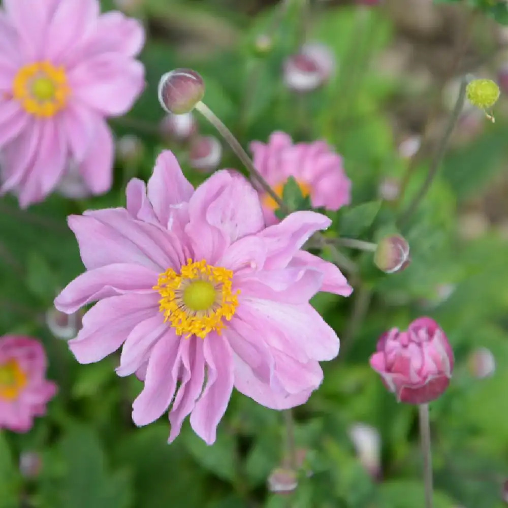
[INFO] width across the pale pink flower located at (201, 297): 70mm
[INFO] the pink petal located at (214, 388) overall length: 25mm
[INFO] spatial distance the yellow stamen ring located at (197, 298) to the flower bud located at (414, 361): 54mm
[INFO] gripper opening for the flower stem located at (437, 154): 2mm
[INFO] the yellow stamen ring located at (197, 298) measured width: 18mm
